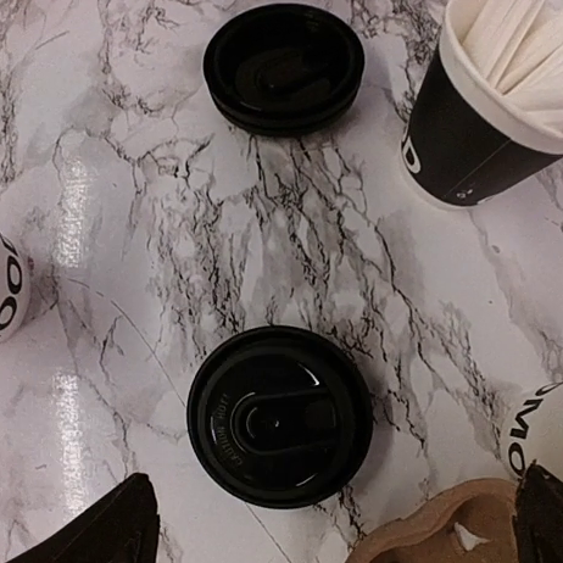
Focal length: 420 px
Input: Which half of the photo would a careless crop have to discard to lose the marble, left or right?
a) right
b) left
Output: b)
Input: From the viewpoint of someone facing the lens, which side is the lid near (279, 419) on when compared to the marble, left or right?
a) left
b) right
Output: a)
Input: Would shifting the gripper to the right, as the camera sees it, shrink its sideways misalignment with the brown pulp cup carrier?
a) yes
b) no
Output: a)
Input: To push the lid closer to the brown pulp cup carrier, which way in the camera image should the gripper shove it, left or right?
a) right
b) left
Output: a)
